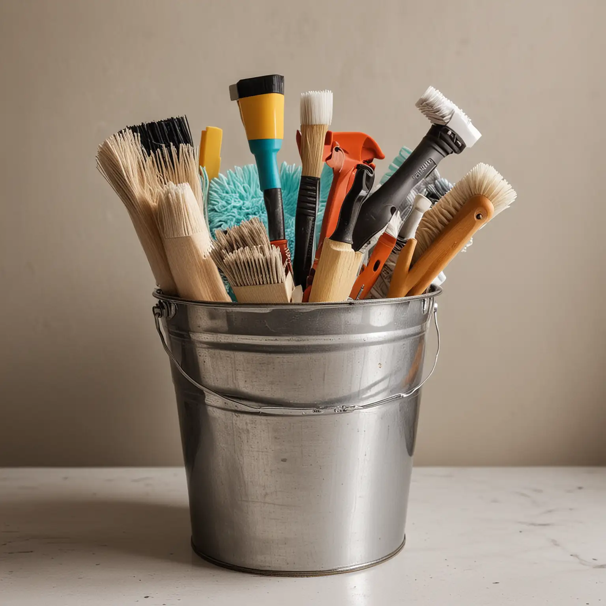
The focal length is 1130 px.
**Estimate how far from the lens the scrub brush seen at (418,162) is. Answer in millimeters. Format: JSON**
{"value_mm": 1070}

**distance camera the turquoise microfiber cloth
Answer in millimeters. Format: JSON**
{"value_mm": 1176}

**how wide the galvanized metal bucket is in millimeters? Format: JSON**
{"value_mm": 255}

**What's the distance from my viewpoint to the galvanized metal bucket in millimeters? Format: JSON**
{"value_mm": 1047}

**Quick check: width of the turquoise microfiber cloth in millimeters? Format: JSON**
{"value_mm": 127}

